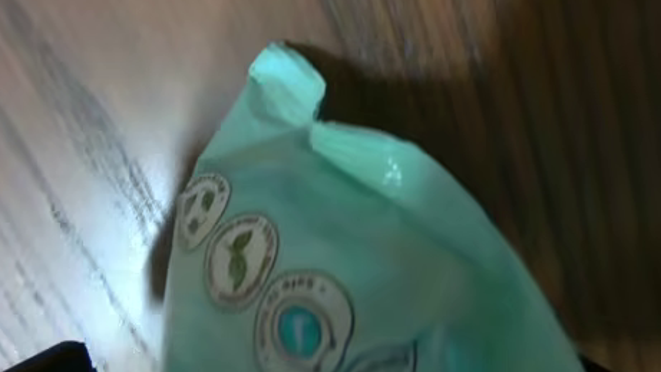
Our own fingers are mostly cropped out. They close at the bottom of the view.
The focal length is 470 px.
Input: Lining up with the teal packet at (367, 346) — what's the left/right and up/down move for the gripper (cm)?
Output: 0.7cm to the right; 3.6cm up
